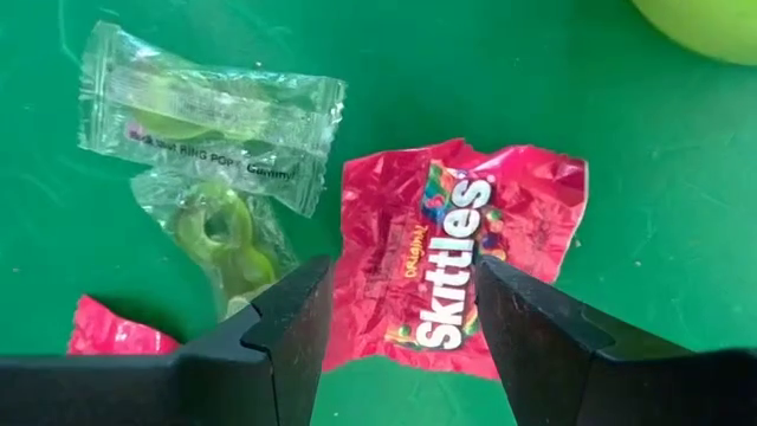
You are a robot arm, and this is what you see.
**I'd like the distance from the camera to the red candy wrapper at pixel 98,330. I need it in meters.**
roughly 0.134 m

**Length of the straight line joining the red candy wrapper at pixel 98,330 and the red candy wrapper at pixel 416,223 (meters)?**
roughly 0.118 m

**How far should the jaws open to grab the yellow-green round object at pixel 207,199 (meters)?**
roughly 0.024 m

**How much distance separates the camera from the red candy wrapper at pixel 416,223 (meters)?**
roughly 0.114 m

